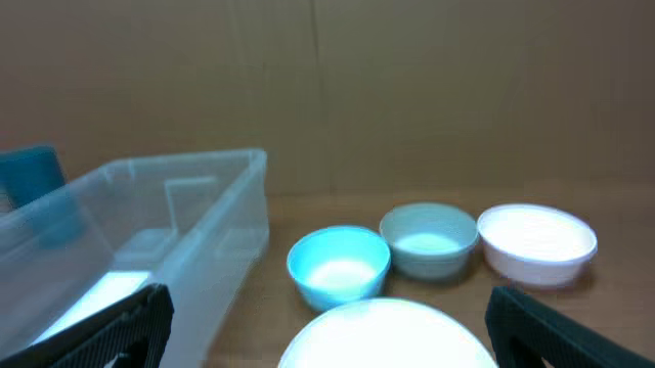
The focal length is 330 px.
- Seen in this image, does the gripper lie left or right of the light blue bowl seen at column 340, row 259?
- left
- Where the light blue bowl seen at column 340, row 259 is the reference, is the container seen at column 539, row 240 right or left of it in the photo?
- right
